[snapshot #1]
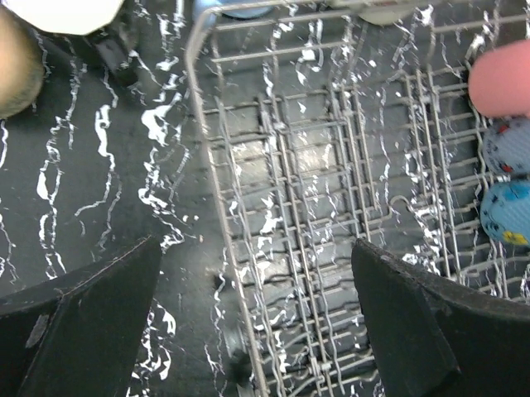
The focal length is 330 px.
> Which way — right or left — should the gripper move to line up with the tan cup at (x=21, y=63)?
left
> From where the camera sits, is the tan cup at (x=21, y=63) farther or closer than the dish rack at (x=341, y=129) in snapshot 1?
closer
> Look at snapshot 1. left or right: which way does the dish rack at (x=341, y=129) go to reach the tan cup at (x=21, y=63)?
left
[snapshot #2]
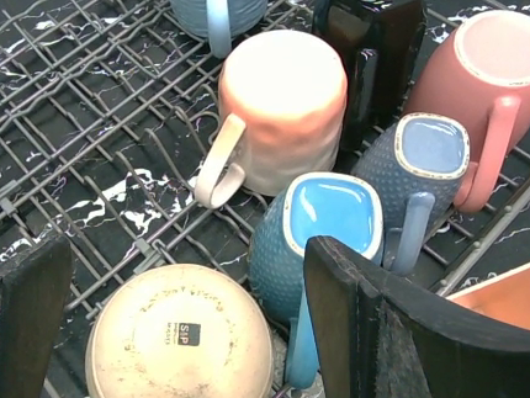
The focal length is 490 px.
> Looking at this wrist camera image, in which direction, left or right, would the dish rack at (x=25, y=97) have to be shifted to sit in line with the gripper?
right
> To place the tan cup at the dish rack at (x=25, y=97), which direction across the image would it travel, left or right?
left
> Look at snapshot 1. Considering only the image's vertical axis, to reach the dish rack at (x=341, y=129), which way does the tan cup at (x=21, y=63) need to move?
down
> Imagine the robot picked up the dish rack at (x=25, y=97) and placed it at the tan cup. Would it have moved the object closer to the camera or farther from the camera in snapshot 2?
closer
